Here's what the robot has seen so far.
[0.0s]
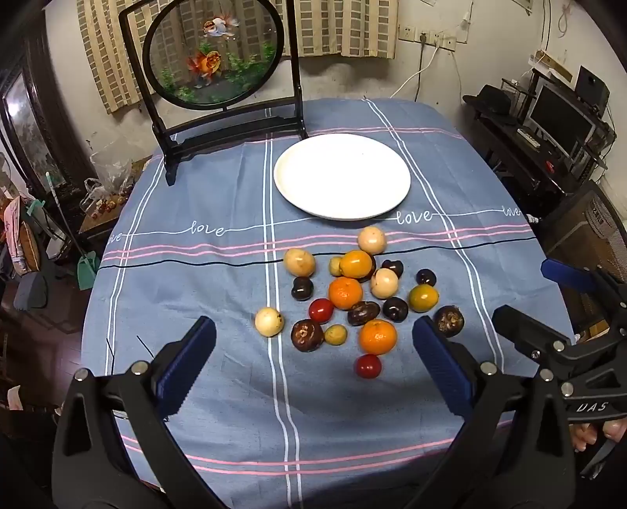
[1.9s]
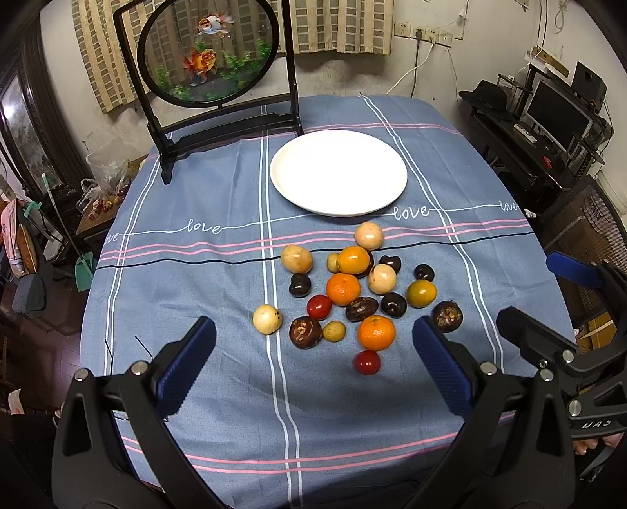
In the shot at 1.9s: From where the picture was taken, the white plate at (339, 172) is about 454 millimeters away.
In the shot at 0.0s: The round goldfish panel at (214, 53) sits 339 millimeters from the camera.
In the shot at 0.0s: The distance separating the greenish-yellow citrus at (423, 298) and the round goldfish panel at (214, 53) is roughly 583 millimeters.
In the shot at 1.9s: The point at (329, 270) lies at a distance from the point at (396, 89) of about 1159 millimeters.
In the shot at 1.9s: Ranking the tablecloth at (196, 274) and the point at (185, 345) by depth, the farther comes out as the tablecloth at (196, 274).
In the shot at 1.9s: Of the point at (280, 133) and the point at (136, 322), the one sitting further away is the point at (280, 133).
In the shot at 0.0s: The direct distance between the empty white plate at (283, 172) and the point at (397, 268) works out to 277 millimeters.
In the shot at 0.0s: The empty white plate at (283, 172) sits 445 millimeters from the camera.
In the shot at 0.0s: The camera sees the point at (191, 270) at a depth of 352 millimeters.
